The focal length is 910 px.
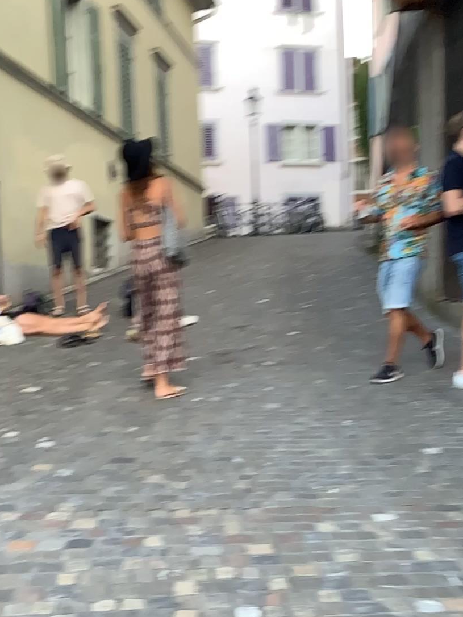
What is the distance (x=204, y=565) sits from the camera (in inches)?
128

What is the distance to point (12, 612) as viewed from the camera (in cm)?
287

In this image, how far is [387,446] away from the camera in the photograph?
4.77 m

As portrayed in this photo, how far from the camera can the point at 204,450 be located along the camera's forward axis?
4.73m

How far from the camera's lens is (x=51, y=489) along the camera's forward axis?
4.09 metres

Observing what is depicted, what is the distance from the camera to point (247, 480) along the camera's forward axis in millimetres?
4242

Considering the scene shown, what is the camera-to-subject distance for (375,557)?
10.8 ft
